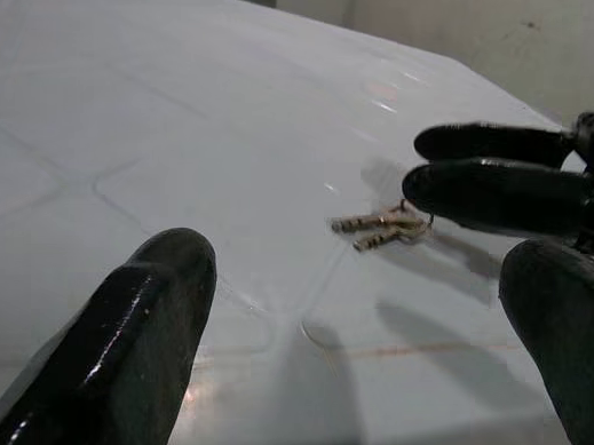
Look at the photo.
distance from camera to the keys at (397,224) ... 0.241 meters
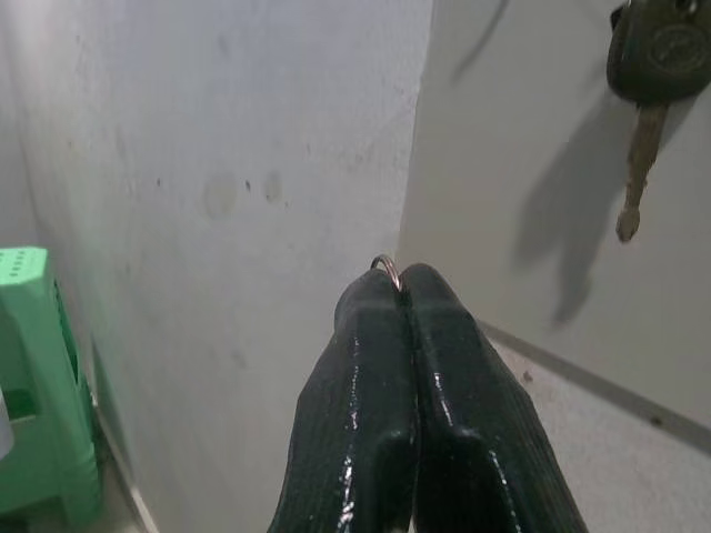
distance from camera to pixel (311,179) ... 0.319 meters
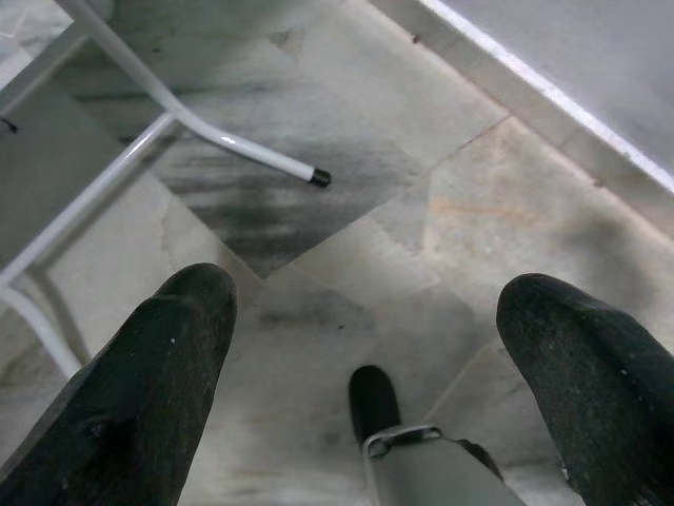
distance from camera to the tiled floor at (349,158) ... 0.721 meters
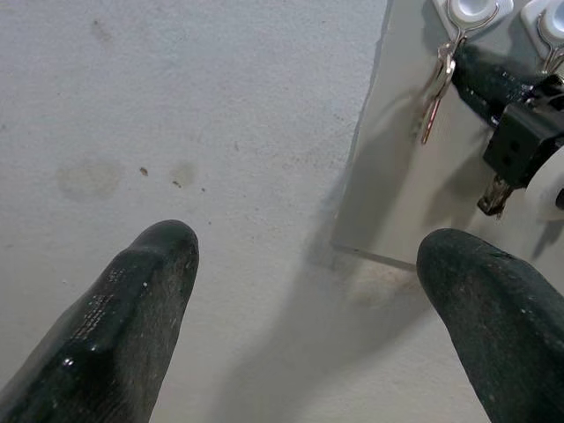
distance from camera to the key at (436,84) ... 0.261 meters
